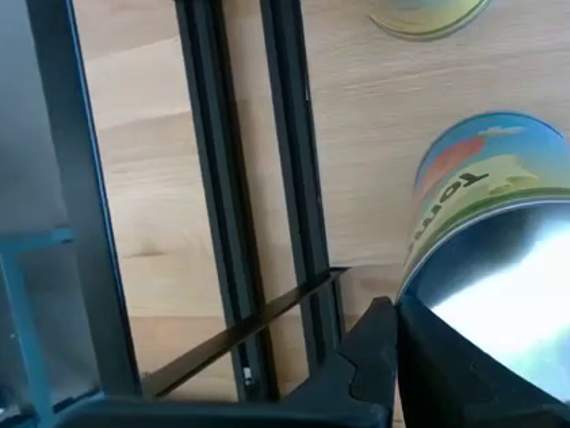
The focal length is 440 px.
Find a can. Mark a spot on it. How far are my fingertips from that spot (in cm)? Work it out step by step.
Where the fingertips would meet: at (392, 316), depth: about 11.0 cm
Can: at (419, 16), depth: about 19.1 cm
Forward = object depth - fingertip depth = 19.1 - 11.0 = 8.1 cm
Right of the fingertips: about 1.9 cm
Down from the fingertips: about -11.7 cm
Straight-line distance = sqrt(forward^2 + right^2 + down^2) = sqrt(8.1^2 + 1.9^2 + (-11.7)^2) = 14.4 cm
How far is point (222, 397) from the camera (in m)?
0.322
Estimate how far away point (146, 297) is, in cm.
32.8
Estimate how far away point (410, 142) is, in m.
0.202
